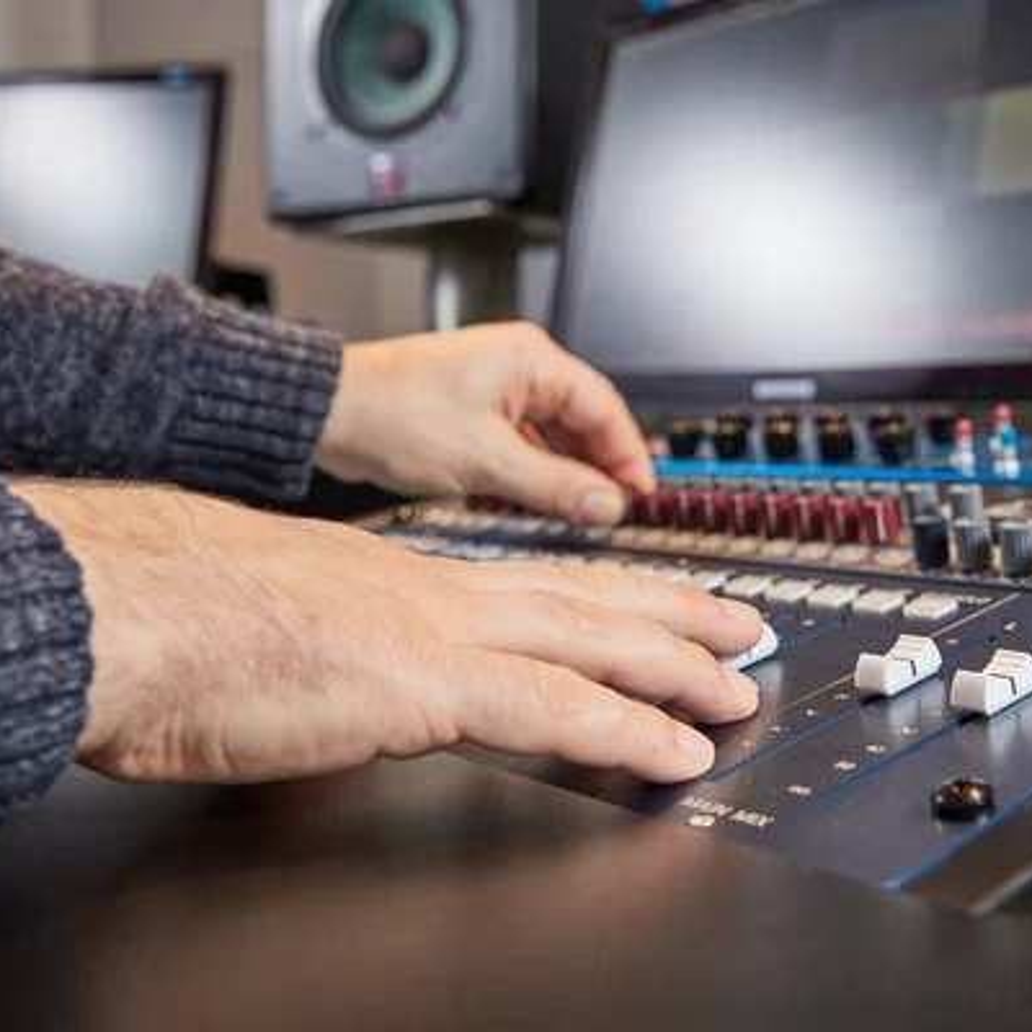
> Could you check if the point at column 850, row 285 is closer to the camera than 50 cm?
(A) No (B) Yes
(A)
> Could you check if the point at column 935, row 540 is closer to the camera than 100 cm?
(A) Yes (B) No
(A)
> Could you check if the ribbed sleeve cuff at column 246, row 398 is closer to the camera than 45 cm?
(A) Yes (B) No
(B)
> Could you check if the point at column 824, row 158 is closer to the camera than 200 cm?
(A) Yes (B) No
(A)
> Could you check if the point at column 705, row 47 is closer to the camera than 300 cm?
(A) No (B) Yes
(B)
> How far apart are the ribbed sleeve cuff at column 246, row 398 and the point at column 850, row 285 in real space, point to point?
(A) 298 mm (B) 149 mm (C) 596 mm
(A)
